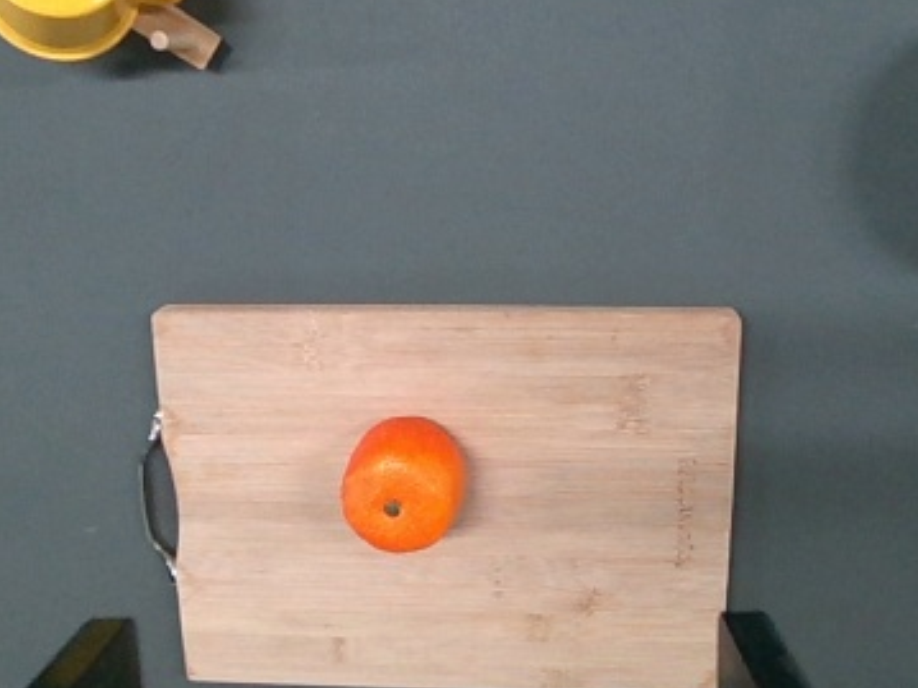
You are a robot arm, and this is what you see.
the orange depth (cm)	51.8
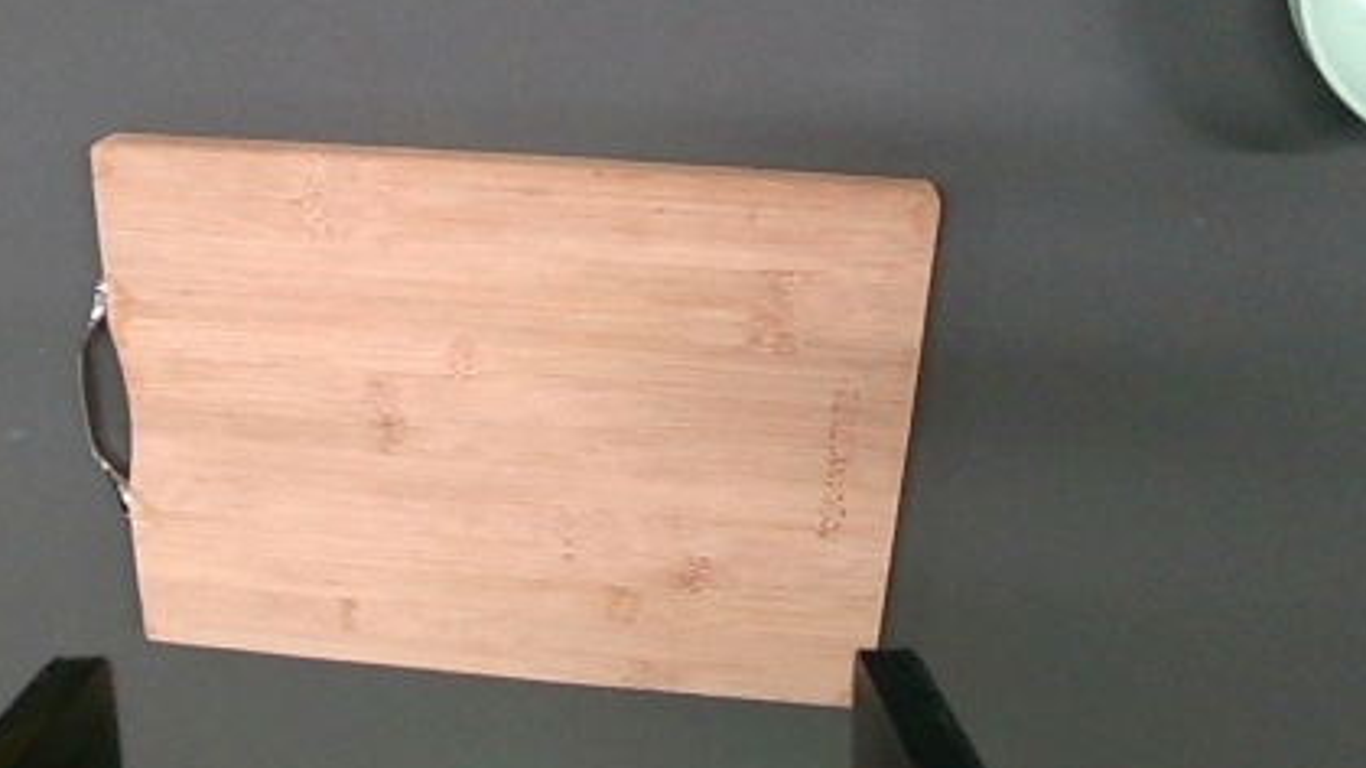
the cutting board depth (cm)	52.1
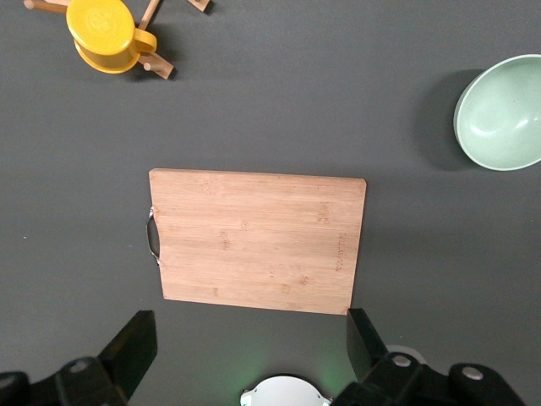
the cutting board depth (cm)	52.9
